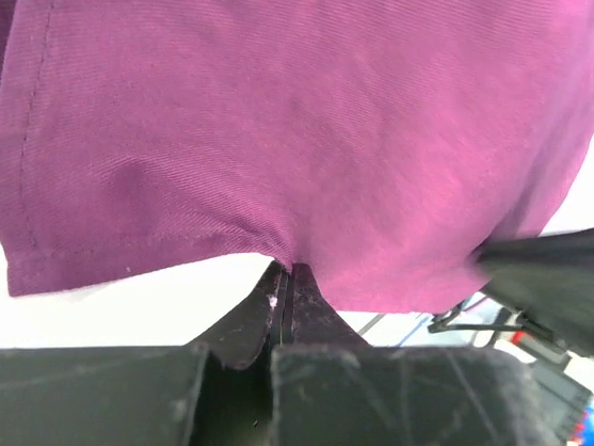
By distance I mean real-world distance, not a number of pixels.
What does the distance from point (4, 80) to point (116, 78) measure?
0.022 metres

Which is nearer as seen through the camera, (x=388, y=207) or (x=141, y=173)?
(x=141, y=173)

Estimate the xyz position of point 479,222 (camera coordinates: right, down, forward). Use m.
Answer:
(0.078, 0.000, 0.177)

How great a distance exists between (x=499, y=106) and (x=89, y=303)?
16.0cm

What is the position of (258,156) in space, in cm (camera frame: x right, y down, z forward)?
(-1.2, -2.0, 12.7)

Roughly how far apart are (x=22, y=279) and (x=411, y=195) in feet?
0.418

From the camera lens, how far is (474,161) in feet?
0.528

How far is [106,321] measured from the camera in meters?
0.144

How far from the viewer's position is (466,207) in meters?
0.169

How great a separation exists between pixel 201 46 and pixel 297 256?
7.6 centimetres

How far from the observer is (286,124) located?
128 millimetres

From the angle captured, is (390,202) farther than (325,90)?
Yes

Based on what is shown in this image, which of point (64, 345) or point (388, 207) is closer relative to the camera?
point (64, 345)

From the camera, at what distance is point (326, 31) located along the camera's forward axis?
0.389ft

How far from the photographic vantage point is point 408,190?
0.158m

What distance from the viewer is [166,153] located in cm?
11.3

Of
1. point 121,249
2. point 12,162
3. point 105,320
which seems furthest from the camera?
point 105,320

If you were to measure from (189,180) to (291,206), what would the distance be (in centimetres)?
3.7

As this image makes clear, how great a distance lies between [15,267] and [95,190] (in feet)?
0.090

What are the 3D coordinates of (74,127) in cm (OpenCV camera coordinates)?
(-5.3, -2.2, 9.9)

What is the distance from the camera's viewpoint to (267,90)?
0.120 m

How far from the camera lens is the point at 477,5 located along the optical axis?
131 millimetres

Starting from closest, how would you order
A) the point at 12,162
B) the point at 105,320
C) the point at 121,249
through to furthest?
the point at 12,162, the point at 121,249, the point at 105,320
